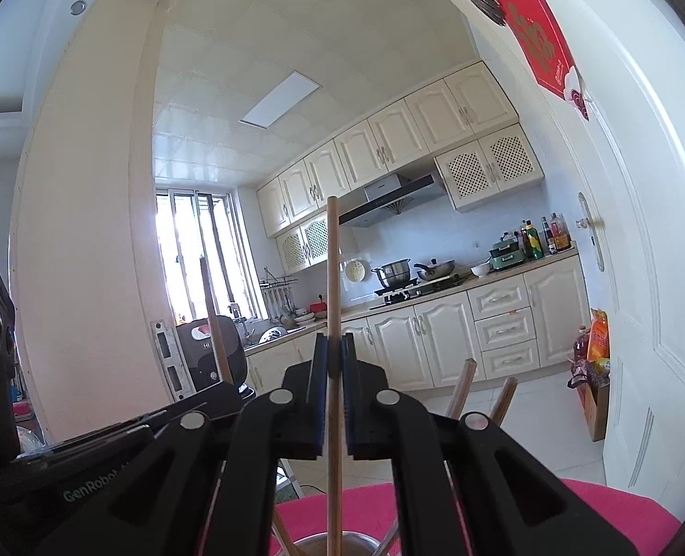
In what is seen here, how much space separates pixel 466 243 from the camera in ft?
7.097

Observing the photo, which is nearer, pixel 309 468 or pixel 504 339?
pixel 309 468

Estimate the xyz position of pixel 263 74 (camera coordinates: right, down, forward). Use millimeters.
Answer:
(-472, -1232, 1362)

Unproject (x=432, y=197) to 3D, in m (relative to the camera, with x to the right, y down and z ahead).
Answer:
(0.749, -0.656, 2.209)

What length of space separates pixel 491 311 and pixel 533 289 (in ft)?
1.041

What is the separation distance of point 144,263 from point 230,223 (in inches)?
100.69

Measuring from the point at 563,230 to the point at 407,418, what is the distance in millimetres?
2014

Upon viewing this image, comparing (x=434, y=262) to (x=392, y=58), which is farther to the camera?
(x=434, y=262)

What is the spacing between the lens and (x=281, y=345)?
77.27 inches

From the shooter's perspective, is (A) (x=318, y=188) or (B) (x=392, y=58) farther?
(A) (x=318, y=188)

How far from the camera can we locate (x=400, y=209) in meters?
2.350

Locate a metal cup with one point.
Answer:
(356, 539)

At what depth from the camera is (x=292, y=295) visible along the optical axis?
9.806 feet

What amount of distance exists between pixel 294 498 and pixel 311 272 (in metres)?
2.362

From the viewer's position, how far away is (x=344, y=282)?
9.490 feet

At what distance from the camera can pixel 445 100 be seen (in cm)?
174.7

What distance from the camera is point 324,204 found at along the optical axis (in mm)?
2493

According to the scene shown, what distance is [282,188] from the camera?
2742 millimetres
